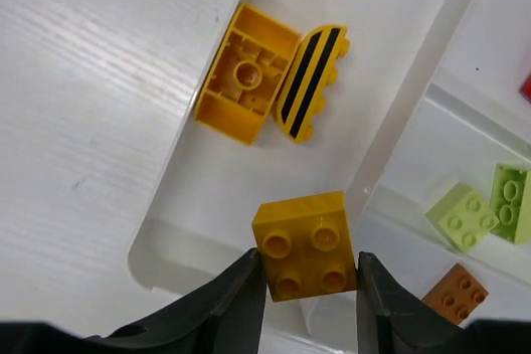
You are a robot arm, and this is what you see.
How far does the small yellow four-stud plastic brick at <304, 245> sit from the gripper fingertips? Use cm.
1.5
